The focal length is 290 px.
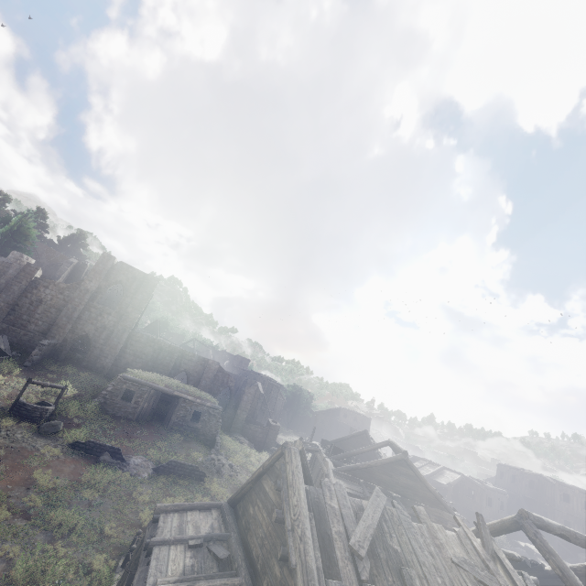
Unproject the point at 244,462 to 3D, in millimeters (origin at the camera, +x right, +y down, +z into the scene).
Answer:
(-4091, 14184, 24469)

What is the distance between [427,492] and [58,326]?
109 ft

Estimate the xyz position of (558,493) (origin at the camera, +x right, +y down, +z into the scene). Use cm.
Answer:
(3112, 2341, 3428)

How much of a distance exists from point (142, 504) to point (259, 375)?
141 feet

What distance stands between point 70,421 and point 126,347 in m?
11.9

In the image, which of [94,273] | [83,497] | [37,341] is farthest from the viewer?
[94,273]

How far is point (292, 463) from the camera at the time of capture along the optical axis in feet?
25.4

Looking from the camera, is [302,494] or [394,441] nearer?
[302,494]

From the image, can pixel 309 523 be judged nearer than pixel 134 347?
Yes

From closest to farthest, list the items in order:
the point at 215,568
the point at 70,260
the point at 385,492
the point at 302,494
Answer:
the point at 302,494 < the point at 215,568 < the point at 385,492 < the point at 70,260

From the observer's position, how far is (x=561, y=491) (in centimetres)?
3431

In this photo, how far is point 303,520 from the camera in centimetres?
643

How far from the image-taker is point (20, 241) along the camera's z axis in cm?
3550

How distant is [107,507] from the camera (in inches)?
526

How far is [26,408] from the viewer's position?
16.8 metres

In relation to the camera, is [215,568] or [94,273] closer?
[215,568]

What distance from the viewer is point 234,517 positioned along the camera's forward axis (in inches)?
404

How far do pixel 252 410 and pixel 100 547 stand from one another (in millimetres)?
31958

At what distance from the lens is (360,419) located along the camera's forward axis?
6556 centimetres

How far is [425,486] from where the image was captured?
19781 millimetres

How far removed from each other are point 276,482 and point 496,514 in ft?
128

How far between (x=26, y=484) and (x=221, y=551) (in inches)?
417

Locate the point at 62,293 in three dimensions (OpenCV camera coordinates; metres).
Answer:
(-22.01, 0.04, 28.00)
